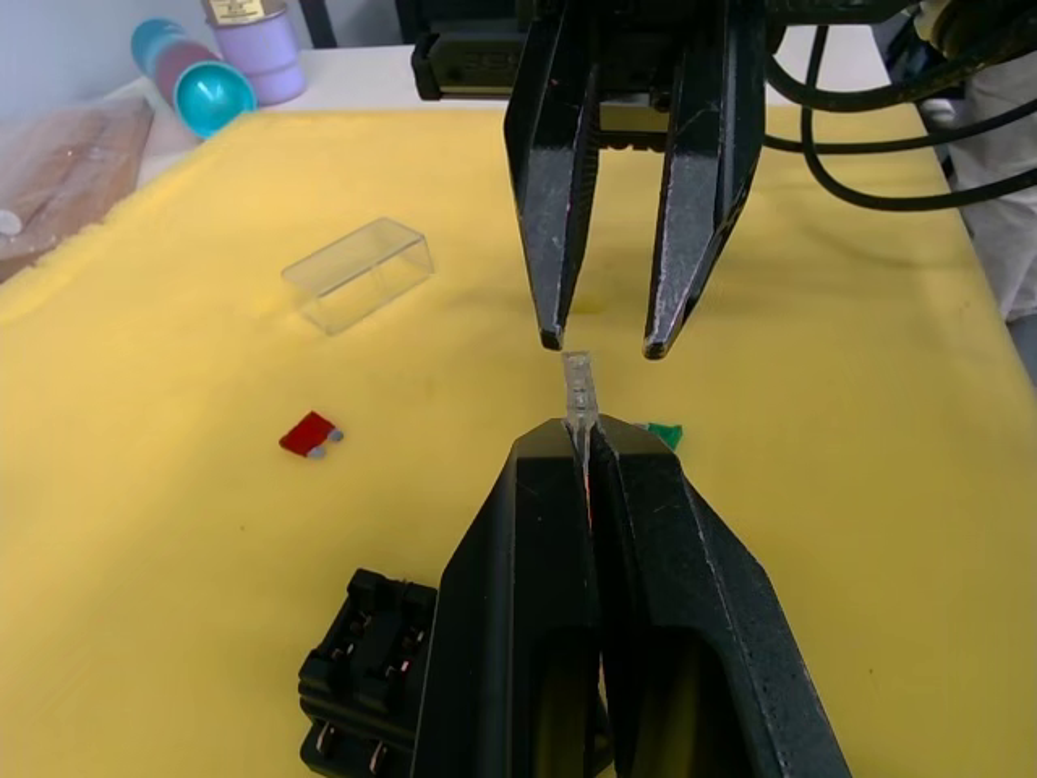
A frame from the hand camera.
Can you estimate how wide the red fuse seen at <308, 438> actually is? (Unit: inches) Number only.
0.7
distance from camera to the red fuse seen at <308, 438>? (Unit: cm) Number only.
24.9
